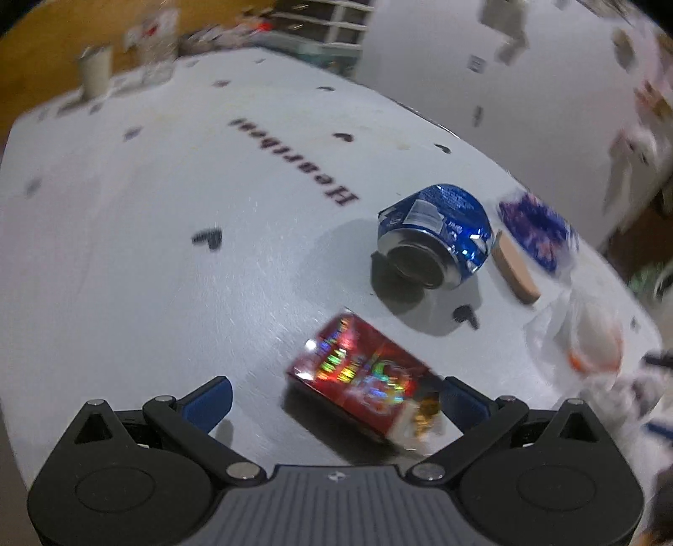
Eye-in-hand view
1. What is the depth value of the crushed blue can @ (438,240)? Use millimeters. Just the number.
199
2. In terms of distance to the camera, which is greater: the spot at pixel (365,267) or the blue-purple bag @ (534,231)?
blue-purple bag @ (534,231)
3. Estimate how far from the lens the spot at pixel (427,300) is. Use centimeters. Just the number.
24.4
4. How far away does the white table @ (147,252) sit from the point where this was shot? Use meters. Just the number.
0.211
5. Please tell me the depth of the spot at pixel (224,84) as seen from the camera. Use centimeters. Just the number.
43.5
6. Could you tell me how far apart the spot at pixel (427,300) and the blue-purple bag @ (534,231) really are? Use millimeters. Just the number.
211
